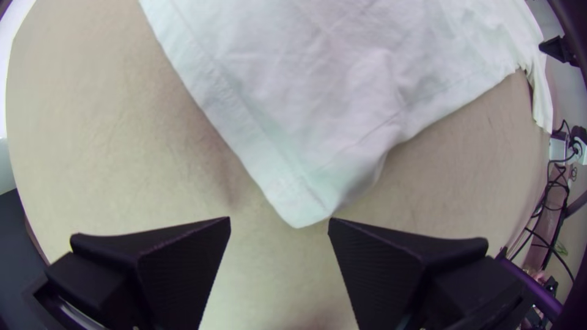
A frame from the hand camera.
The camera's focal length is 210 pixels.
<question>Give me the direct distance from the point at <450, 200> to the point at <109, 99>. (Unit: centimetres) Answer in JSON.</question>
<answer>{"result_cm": 27.6}</answer>
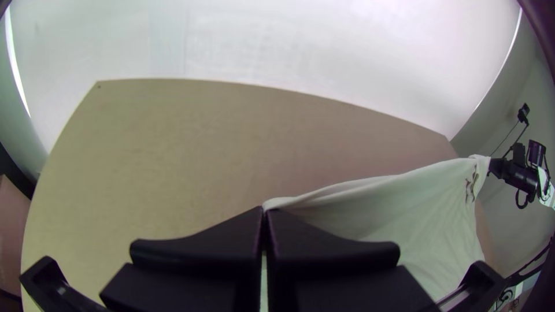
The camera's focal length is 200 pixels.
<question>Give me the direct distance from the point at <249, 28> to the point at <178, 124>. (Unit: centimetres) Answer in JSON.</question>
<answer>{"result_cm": 21.9}</answer>
